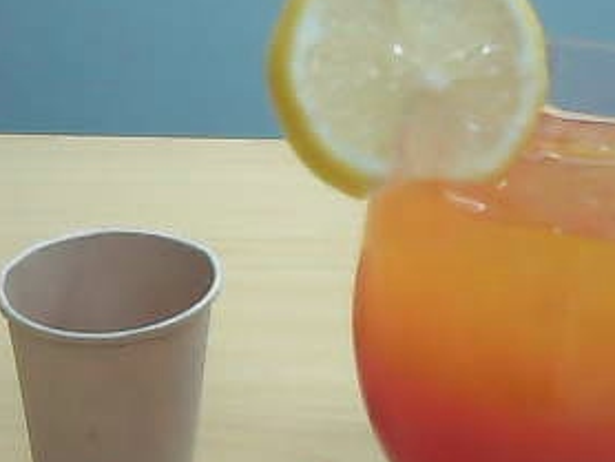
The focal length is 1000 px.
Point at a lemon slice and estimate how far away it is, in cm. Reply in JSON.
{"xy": [410, 60], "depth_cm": 18.5}
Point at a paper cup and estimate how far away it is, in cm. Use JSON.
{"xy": [109, 379], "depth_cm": 31.3}
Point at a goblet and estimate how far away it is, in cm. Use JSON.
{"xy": [560, 345], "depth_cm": 17.2}
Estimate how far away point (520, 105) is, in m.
0.19
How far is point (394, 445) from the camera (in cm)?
20.4
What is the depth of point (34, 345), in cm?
31.3
